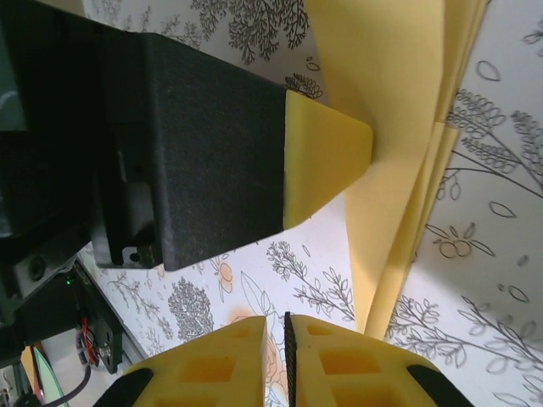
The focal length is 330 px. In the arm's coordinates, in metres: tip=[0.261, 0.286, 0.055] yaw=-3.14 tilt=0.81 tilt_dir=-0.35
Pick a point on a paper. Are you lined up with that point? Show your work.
Paper: at (399, 127)
Where the gripper would land if it went straight down: (358, 281)
Gap right in the image ~ 0.014 m
Gap up in the image ~ 0.056 m
Image right, in the arm's axes = (cos(yaw), sin(yaw)) = (cos(-3.14), sin(-3.14)) = (-1.000, -0.002)
Image up, in the arm's axes = (-sin(yaw), cos(yaw)) = (0.002, -1.000)
Move = gap right * image right + gap up * image up = 0.014 * (-1.000, -0.002) + 0.056 * (0.002, -1.000) = (-0.014, -0.056) m
Target = tip + move = (0.261, 0.286) + (-0.014, -0.056) = (0.247, 0.230) m
Distance to move = sqrt((-0.014)**2 + (-0.056)**2) = 0.058 m
Lined up (within 0.02 m)? 0.058 >= 0.02, so no
